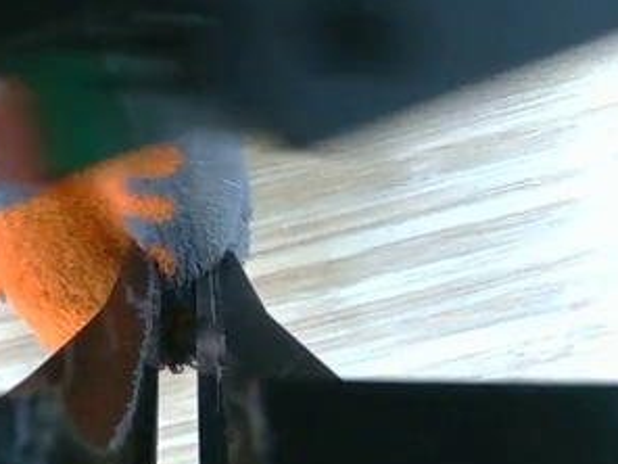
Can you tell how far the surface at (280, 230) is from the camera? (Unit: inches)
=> 6.5 in
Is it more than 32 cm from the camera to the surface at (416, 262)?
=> No
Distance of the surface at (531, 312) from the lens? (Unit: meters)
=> 0.175 m
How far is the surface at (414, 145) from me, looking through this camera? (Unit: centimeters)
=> 16.2 cm
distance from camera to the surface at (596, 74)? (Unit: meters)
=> 0.161 m
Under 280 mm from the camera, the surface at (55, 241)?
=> Yes
